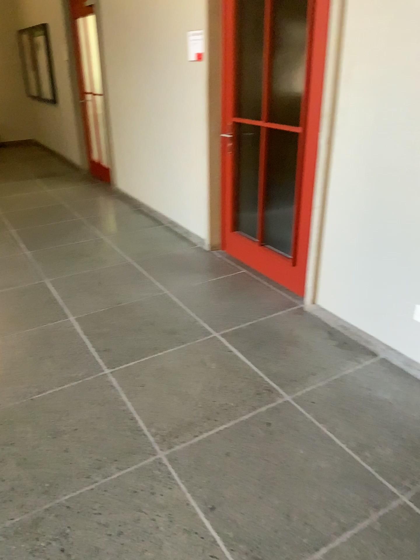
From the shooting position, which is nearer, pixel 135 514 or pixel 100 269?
pixel 135 514

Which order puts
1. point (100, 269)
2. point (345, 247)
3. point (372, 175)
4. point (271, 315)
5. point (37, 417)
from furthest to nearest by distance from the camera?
point (100, 269) → point (271, 315) → point (345, 247) → point (372, 175) → point (37, 417)

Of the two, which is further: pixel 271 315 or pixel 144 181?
pixel 144 181

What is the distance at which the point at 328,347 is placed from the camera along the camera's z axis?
268cm

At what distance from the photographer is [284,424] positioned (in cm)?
212

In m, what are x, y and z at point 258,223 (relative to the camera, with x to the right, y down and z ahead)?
(0.36, -0.37, 3.44)

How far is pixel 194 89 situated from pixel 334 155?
5.17 ft

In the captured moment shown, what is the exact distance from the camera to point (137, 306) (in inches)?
124

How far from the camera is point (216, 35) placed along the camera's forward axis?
130 inches

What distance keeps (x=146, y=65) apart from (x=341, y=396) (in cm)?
346

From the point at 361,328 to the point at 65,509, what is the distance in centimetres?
180

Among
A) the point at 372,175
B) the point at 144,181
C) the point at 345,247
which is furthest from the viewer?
the point at 144,181

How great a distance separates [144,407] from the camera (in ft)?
7.33

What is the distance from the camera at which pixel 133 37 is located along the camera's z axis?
4402mm

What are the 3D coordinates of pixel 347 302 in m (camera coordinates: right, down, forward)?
(0.82, 0.17, 2.76)

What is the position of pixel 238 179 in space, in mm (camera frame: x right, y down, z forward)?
(224, -722, 3557)

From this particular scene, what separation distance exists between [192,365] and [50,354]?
2.70 ft

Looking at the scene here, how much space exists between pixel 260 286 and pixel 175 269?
73 cm

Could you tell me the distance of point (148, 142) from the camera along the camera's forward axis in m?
4.64

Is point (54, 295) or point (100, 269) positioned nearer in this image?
point (54, 295)

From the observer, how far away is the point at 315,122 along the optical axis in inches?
105

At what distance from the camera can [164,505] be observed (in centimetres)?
175

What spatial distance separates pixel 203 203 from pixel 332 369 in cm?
198
